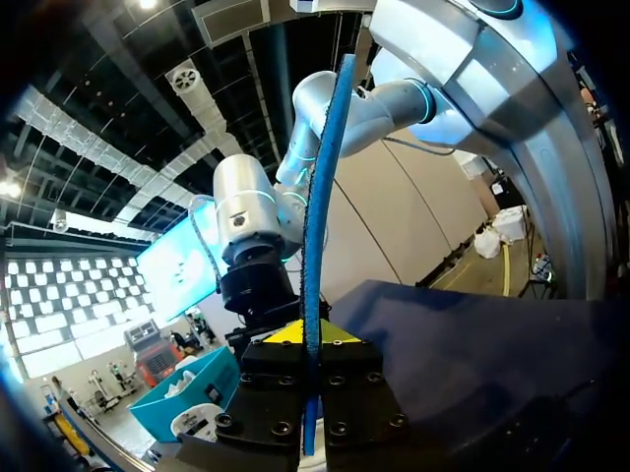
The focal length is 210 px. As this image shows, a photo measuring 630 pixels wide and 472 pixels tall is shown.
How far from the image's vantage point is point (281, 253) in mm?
300

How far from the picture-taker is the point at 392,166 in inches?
85.60

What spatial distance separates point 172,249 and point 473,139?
6.171 ft

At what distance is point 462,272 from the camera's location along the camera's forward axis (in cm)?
175.5

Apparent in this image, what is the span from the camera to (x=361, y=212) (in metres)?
2.166

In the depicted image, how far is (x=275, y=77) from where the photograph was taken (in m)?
3.537

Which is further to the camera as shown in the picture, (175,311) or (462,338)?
(175,311)

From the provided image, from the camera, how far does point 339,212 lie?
2.177m

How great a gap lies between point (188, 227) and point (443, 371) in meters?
1.745

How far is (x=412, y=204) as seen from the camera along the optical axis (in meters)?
2.166

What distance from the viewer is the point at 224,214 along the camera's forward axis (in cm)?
27.2

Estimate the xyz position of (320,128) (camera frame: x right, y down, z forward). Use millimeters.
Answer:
(14, -218, 360)

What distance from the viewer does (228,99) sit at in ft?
12.324

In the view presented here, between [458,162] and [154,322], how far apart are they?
4.893 meters

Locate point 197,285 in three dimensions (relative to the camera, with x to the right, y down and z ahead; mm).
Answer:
(-893, 346, 1409)

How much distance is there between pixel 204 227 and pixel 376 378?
5.487 ft

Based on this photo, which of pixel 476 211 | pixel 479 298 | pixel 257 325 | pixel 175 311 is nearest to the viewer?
pixel 257 325

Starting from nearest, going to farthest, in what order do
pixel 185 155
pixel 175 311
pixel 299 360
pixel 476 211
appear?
pixel 299 360 < pixel 175 311 < pixel 476 211 < pixel 185 155

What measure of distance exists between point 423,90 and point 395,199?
76.48 inches

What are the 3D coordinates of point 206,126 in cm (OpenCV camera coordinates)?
(-245.9, -264.5, 381.2)

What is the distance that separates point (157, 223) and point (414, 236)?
7380mm

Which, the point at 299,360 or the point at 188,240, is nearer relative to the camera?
the point at 299,360
